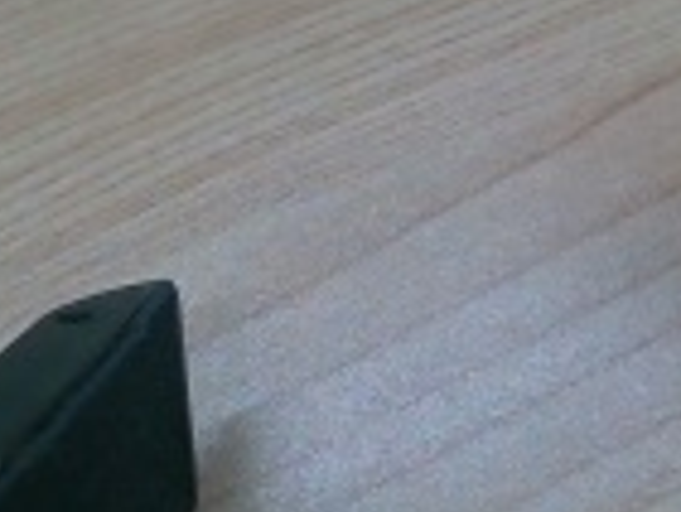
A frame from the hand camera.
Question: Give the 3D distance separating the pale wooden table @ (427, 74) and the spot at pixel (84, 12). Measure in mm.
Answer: 45

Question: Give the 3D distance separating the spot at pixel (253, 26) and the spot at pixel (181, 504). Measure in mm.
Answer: 62

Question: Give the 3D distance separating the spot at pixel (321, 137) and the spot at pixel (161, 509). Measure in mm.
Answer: 50

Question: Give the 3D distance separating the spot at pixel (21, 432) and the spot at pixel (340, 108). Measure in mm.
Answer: 67

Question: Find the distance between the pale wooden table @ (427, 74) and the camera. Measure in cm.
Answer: 12.8

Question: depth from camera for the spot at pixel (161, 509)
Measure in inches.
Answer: 3.7

